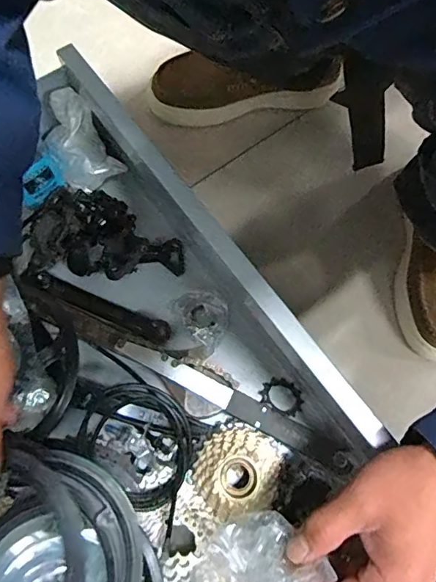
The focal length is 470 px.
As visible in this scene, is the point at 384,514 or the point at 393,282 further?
the point at 393,282

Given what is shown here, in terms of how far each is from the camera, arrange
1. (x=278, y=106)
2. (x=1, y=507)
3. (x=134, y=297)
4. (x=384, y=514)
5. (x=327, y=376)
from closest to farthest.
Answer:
(x=384, y=514) < (x=327, y=376) < (x=1, y=507) < (x=134, y=297) < (x=278, y=106)

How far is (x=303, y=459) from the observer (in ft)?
1.689

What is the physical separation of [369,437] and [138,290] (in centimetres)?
30.4

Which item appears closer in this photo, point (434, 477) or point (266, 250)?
point (434, 477)

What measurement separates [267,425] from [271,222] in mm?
271

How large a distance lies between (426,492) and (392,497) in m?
0.022

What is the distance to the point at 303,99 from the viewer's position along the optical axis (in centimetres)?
63.3

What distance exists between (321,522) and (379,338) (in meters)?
0.315

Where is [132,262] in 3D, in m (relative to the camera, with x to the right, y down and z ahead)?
(-0.099, -0.034, 0.549)

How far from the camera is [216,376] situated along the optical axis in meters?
0.533

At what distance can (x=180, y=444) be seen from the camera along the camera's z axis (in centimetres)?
49.8

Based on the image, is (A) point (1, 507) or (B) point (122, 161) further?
(B) point (122, 161)

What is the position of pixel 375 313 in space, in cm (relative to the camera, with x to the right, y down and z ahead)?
(20.2, 2.8, 60.7)

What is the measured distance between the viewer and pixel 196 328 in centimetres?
55.5

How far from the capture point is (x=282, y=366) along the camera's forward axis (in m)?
0.553

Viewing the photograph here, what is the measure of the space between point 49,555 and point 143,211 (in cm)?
37.9

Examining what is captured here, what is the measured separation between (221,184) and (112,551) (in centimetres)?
45.0

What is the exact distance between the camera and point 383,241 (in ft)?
2.075

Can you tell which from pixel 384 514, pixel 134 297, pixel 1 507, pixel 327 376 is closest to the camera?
pixel 384 514

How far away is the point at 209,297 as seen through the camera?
57.0 centimetres

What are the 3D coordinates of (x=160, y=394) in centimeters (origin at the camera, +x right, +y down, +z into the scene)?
(-6.4, 11.3, 52.5)

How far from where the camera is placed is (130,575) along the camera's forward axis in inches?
15.85
